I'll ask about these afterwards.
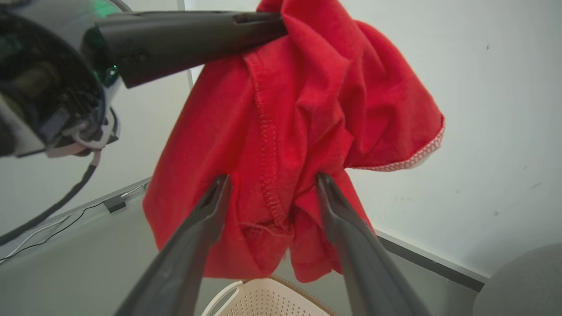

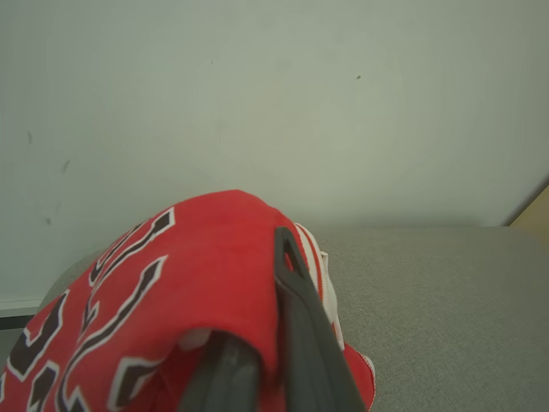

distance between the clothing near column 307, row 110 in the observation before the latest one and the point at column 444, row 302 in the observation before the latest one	70 cm
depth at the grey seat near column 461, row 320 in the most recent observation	28 cm
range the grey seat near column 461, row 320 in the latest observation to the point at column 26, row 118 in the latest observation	52 cm
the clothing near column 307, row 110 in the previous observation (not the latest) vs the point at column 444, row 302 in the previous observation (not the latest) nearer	the clothing near column 307, row 110 in the previous observation (not the latest)
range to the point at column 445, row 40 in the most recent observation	36 cm
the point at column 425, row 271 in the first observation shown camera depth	61 cm
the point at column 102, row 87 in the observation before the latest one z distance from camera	8 cm
